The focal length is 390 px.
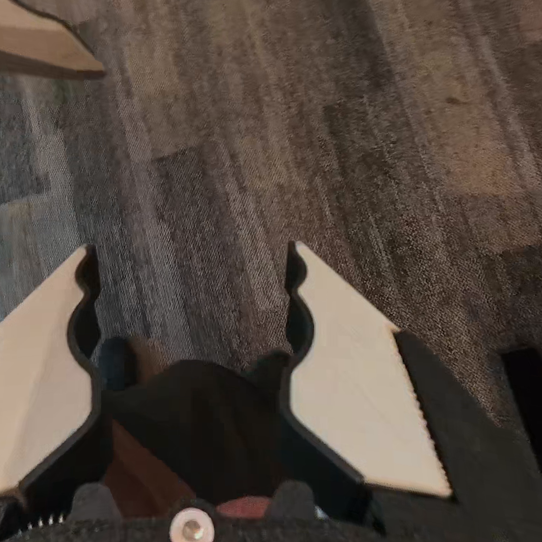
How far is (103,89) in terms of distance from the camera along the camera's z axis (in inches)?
43.65

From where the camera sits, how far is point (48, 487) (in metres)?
0.056

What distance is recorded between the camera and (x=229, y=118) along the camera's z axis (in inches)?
43.75

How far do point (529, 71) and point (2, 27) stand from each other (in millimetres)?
1328

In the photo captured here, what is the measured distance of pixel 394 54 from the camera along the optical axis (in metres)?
1.152

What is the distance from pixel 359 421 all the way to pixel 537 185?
4.021 feet

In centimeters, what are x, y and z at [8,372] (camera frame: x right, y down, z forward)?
(-5.5, 2.1, 7.0)

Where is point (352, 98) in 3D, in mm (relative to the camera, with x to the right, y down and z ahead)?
(199, -465, 1131)

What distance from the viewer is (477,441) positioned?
7.6cm

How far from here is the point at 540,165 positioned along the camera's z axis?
111.9 cm

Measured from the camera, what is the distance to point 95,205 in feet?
3.468

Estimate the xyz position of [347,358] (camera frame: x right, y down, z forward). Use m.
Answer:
(0.015, 0.019, 0.090)

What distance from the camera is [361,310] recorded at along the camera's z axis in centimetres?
10.6

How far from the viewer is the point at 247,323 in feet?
3.380
